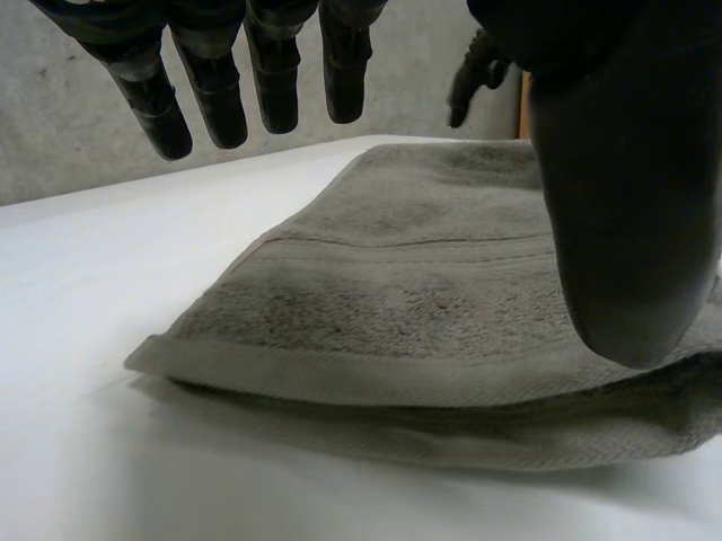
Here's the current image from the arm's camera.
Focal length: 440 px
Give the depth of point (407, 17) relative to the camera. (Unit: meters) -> 0.926 m
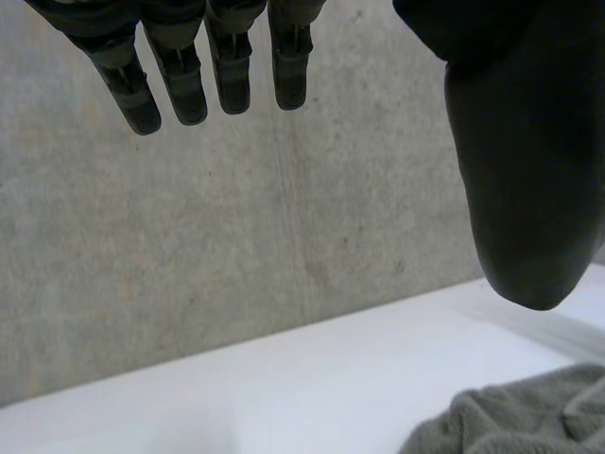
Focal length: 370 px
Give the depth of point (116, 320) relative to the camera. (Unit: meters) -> 0.635 m
